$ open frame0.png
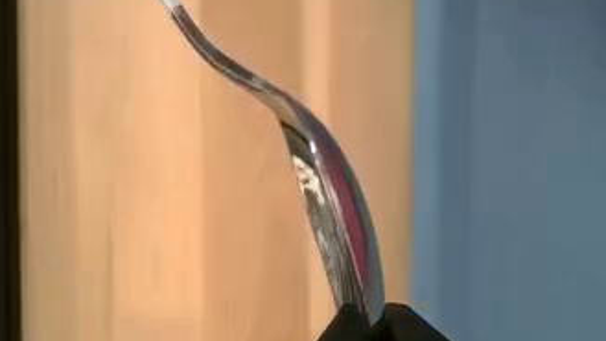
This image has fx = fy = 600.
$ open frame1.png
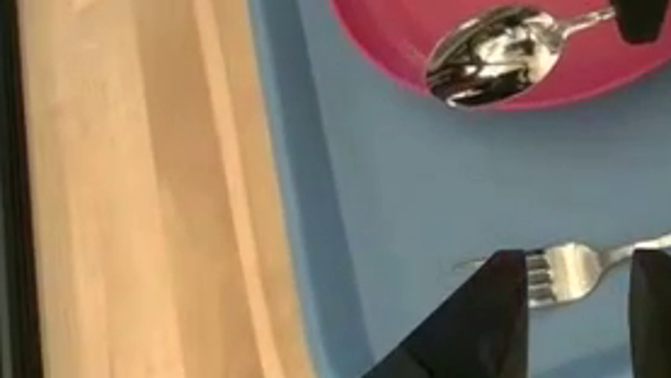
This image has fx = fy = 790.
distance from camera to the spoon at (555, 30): 27 cm
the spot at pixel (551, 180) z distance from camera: 36 cm
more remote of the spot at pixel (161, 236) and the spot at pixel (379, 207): The spot at pixel (161, 236)
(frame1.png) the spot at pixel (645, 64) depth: 32 cm
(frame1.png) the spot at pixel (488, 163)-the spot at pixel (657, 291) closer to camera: The spot at pixel (657, 291)
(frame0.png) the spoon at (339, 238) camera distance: 11 cm
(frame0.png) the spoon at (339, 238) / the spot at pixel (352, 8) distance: 16 cm
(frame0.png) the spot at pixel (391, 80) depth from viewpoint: 25 cm
